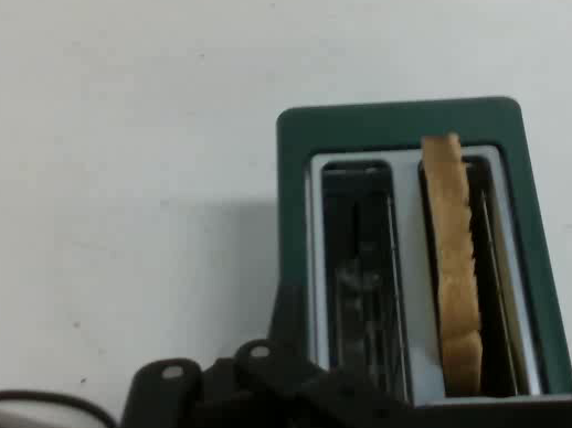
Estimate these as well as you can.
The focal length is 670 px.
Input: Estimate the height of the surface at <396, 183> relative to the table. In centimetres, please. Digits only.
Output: 16.2
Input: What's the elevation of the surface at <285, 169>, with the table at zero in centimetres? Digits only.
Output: 16.2
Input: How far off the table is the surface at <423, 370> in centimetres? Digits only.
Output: 16.1
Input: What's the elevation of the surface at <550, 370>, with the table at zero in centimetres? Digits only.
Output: 16.1
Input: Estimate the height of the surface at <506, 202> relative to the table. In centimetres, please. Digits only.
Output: 16.1
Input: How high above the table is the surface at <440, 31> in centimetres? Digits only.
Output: 0.0
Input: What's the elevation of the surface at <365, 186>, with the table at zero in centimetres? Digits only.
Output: 14.0
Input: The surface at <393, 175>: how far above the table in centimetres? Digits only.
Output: 16.4
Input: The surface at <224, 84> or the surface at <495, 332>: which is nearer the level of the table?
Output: surface at <224, 84>
